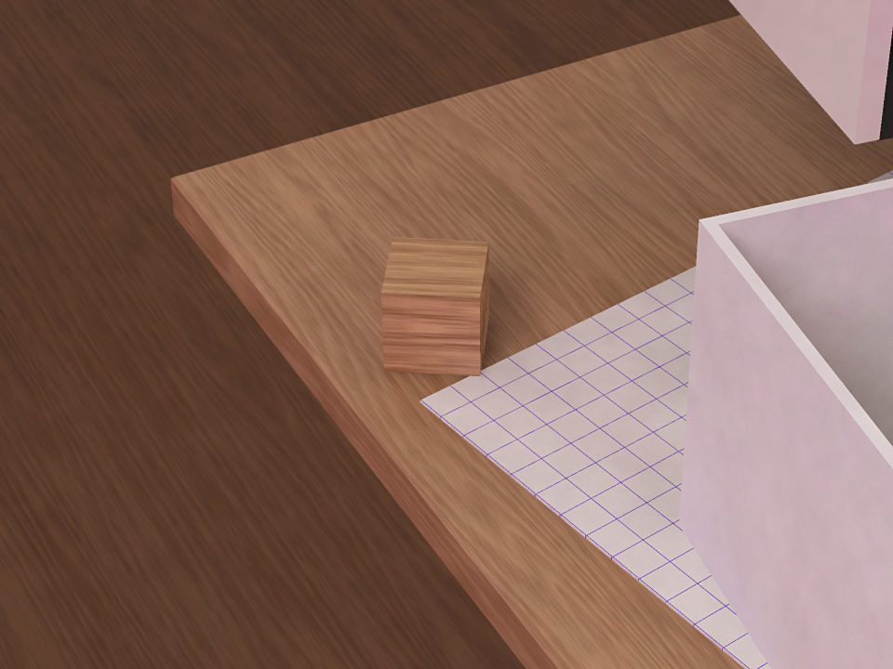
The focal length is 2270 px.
Of the pair the cube seen at x=435, y=307 and pixel x=36, y=230, the one farther out is pixel x=36, y=230.
Looking through the camera, pixel x=536, y=336 is about 3.8 ft away.
Pixel x=593, y=0 lies at roughly 9.2 ft from the camera.
The direct distance between pixel x=460, y=124 and the cube seen at x=435, y=307 works out to 0.8 ft.
